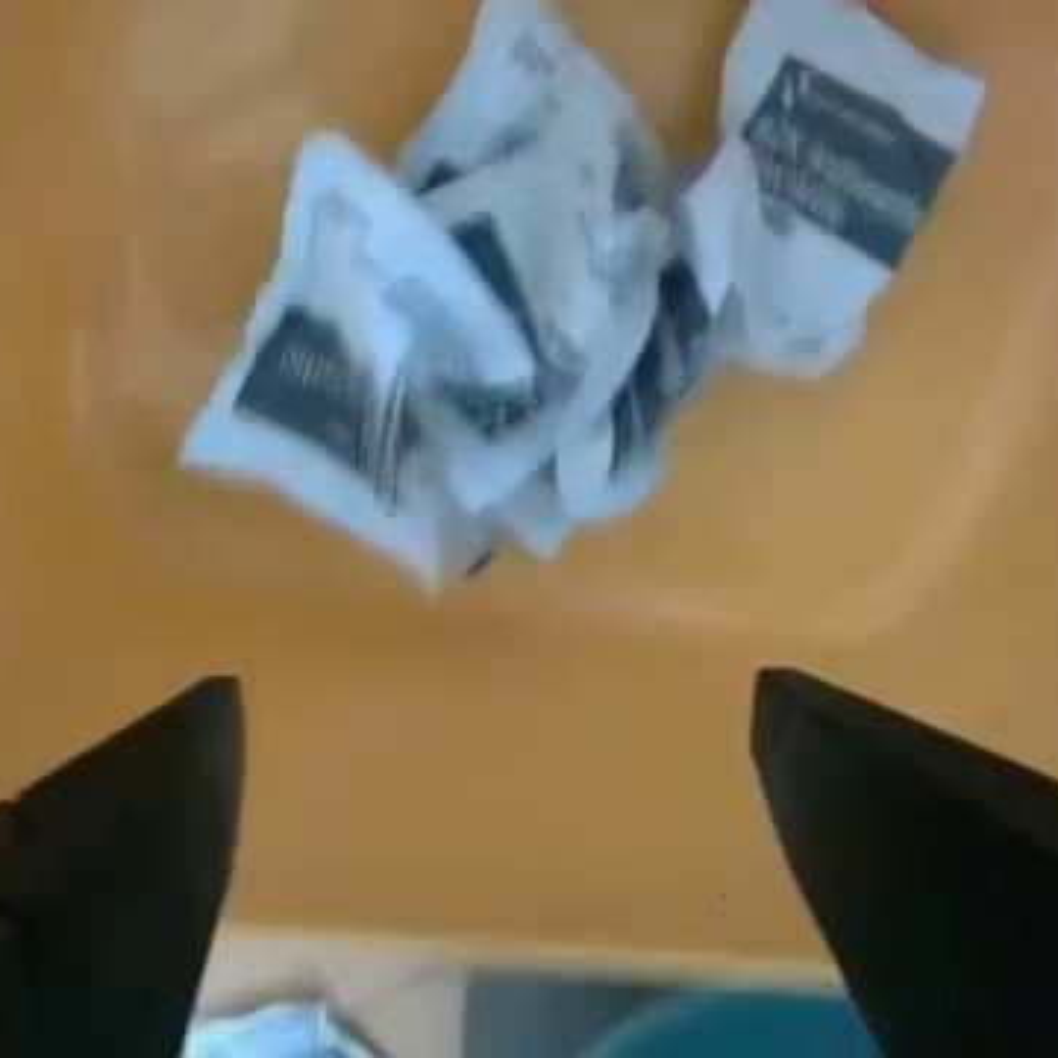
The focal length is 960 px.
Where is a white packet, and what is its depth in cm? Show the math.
Location: (380, 310)
Edges: (326, 517), (440, 233)
Apparent size = √((440 - 326)² + (517 - 233)²) = 306 px
True size ≈ 4.2 cm
Depth = focal length · true size / apparent size = 960 · 4.2 / 306 = 13.2 cm
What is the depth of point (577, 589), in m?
0.189
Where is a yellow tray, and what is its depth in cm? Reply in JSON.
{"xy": [968, 527], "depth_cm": 18.4}
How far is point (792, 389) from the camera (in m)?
0.171
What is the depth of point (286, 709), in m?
0.167
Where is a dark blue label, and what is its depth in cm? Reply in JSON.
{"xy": [850, 166], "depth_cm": 14.0}
